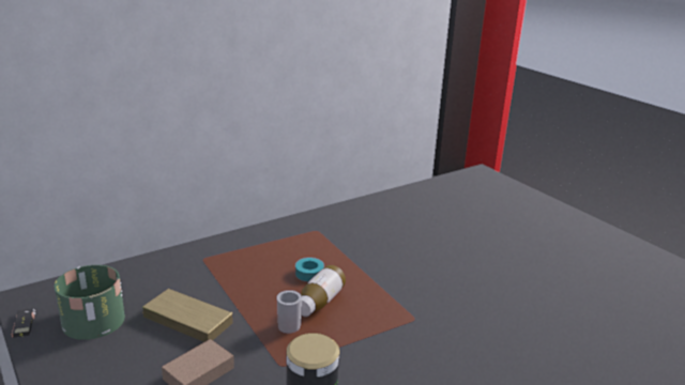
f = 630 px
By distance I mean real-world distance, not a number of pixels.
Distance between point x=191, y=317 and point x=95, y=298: 146 millimetres
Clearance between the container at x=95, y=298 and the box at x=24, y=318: 45 millimetres
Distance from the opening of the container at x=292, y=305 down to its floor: 53 millimetres
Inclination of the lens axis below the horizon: 25°
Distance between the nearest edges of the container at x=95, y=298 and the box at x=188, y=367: 147 millimetres
